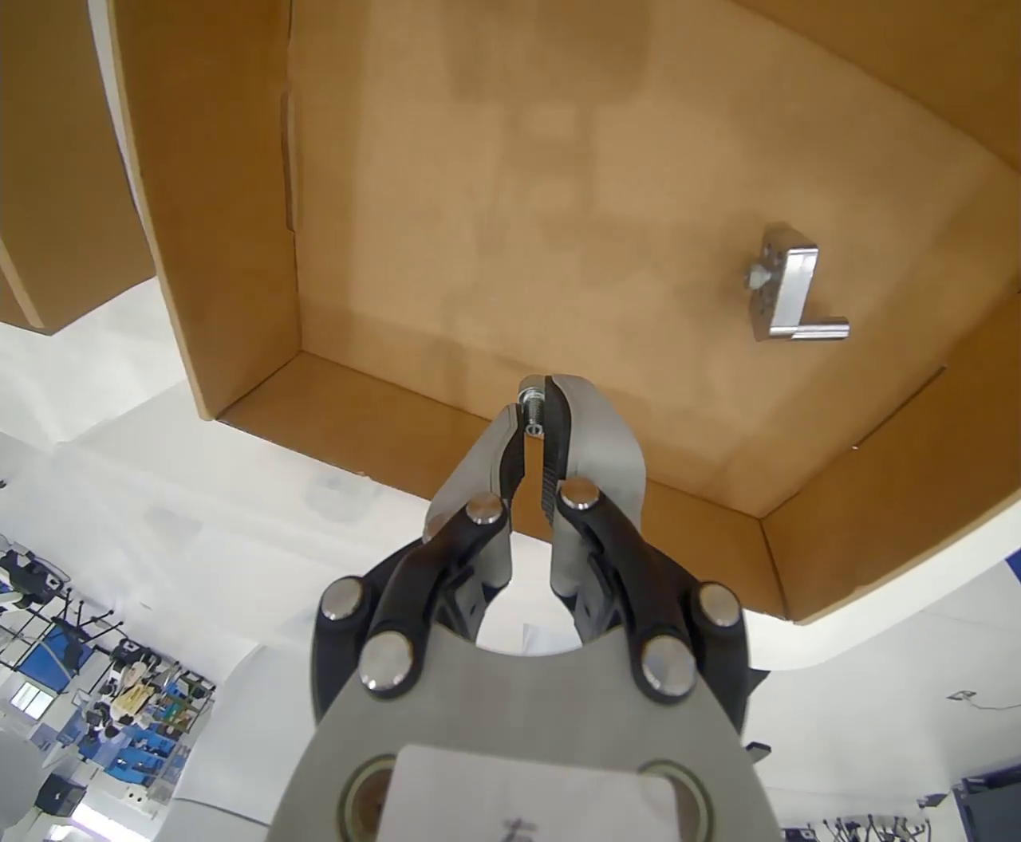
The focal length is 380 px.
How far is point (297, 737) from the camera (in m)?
0.366
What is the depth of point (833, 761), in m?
2.621
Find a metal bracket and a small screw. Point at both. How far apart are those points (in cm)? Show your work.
Metal bracket: at (790, 297), depth ~ 13.8 cm
Small screw: at (534, 397), depth ~ 12.8 cm
Offset in the image plane ~ 10.0 cm
Depth offset = 13.8 - 12.8 = 1.0 cm
Distance = sqrt(offset in the image plane**2 + depth offset**2) = sqrt(10.0**2 + 1.0**2) = 10.0 cm
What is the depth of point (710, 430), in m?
0.206
